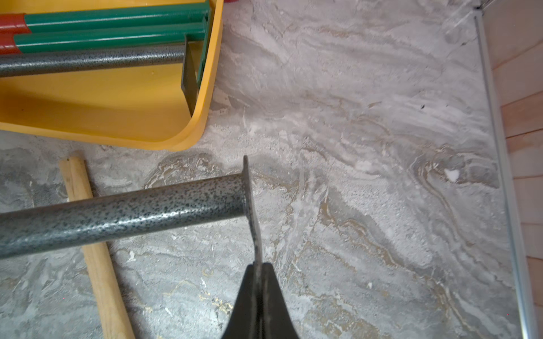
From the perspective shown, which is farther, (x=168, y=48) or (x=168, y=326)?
(x=168, y=48)

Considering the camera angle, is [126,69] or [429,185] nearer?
[429,185]

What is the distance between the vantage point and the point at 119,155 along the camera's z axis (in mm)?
281

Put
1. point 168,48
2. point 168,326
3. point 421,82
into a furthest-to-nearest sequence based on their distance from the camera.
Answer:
point 421,82 → point 168,48 → point 168,326

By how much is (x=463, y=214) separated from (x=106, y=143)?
46.9 centimetres

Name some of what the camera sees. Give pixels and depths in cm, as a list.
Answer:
- small hoe [123, 215]: 9.3 cm
- storage box [102, 102]: 29.3 cm

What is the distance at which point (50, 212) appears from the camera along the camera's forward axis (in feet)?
0.305

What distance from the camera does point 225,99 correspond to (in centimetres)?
29.4

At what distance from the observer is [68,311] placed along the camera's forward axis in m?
0.247

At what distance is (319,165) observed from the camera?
27.8cm

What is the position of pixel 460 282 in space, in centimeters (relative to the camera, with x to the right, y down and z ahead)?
(26.6, 14.4, 25.2)

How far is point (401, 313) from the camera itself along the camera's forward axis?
0.807ft

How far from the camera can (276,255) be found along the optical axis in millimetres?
258

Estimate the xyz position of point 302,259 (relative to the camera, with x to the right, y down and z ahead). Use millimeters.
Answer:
(57, 117, 257)

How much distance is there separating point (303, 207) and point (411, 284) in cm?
17.0

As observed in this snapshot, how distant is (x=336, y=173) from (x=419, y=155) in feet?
0.422

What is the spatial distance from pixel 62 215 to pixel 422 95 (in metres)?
0.424

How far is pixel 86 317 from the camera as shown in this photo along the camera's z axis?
24.6cm
